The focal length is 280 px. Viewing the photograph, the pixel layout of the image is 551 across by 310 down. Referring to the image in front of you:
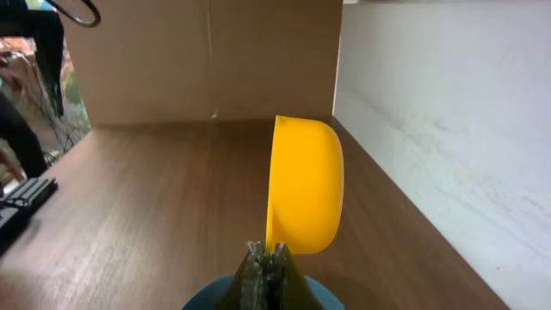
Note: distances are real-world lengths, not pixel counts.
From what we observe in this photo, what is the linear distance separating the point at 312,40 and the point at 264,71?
0.18 metres

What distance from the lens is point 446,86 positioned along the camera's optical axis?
469 mm

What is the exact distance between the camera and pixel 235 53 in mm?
872

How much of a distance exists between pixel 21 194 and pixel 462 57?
2.735 ft

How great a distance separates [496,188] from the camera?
38.5 centimetres

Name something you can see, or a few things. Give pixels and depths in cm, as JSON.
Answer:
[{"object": "scoop", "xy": [303, 182], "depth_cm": 10.8}, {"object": "white wall", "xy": [448, 129], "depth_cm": 46.7}, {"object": "brown board", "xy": [206, 60], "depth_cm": 86.8}]

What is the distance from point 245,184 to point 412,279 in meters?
0.36

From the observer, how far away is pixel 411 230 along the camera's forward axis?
49.9 cm

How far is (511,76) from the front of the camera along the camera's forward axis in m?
0.36

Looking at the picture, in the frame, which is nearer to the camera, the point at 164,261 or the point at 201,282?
the point at 201,282

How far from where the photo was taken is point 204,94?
3.000 feet

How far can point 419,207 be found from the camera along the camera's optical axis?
1.810ft

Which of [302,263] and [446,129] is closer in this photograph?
[302,263]

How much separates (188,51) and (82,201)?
1.705 feet

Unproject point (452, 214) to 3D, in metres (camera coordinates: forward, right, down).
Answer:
(0.468, 0.302, 0.101)

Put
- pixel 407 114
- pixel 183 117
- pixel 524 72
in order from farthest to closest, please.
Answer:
pixel 183 117
pixel 407 114
pixel 524 72

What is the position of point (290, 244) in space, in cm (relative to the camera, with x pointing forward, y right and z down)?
(10.7, 0.7, 3.5)

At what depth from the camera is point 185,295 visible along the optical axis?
1.254 feet
